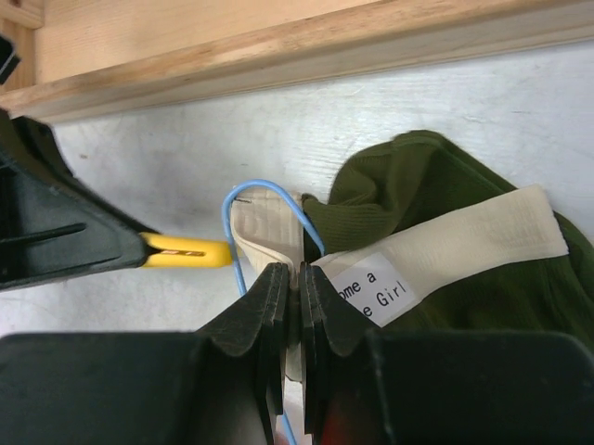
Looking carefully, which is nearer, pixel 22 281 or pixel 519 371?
pixel 519 371

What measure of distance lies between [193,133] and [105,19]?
0.147 meters

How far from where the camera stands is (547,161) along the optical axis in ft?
0.617

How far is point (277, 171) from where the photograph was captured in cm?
25.8

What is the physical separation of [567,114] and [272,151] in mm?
172

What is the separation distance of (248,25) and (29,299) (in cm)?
37.3

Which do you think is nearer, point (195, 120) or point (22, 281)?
point (22, 281)

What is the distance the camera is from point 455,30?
17.0 cm

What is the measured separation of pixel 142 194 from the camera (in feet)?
1.041

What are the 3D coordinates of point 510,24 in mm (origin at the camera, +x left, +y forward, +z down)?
(-98, 165, -90)

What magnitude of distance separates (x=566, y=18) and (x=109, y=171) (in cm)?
34.2

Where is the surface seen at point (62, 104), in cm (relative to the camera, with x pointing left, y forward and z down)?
(19.1, 29.7, -9.6)

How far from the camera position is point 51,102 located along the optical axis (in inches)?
11.50

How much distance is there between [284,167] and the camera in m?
0.255

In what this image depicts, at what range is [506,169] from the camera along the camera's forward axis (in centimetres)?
19.6

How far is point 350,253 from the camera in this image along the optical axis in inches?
6.70

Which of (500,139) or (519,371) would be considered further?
(500,139)

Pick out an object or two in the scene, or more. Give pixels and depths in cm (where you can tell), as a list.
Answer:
- dark olive underwear (436, 198): 20.1 cm
- blue wire hanger (254, 183)
- pale waistband (464, 243): 19.1 cm
